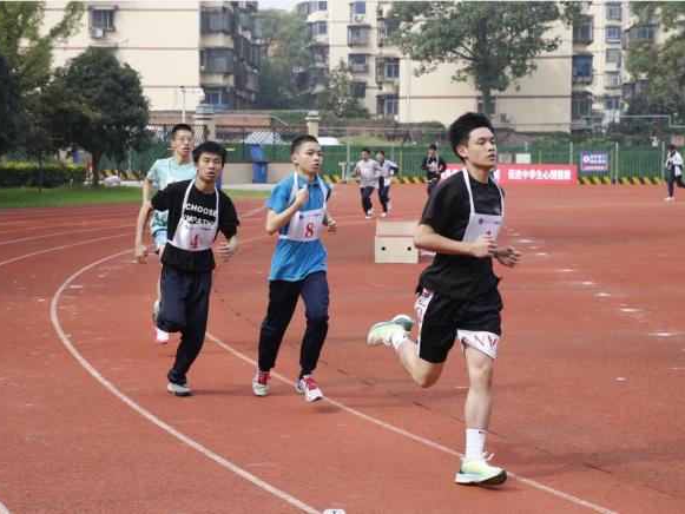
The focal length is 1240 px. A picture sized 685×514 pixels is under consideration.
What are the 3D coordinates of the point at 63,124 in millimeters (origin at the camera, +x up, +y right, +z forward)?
(4604, -9699, 42994)

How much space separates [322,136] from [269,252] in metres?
51.0

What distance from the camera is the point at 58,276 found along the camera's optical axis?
57.6ft

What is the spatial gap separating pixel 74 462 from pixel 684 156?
191 ft

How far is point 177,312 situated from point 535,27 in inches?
2678

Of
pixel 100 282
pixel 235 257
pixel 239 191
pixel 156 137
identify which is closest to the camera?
pixel 100 282

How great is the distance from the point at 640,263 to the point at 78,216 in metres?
16.9

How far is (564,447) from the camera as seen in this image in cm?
727

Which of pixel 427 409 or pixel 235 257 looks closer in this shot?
pixel 427 409

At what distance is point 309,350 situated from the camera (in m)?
8.62

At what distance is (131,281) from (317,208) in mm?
8871

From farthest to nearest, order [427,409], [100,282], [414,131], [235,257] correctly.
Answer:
[414,131], [235,257], [100,282], [427,409]

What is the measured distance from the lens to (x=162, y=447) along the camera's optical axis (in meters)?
7.22

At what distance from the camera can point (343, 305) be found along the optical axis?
14.3m

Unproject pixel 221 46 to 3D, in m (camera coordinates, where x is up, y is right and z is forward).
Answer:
(13.46, -7.77, 79.32)

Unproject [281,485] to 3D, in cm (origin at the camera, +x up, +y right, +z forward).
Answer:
(-117, -31, 635)

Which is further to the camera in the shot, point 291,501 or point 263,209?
point 263,209

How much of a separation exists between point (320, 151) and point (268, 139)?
50.9 meters

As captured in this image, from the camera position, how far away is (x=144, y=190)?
11.1 metres

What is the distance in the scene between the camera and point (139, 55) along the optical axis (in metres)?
74.5

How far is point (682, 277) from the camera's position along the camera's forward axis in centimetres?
1727

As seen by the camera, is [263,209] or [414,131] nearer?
[263,209]

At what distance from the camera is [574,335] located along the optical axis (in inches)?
467
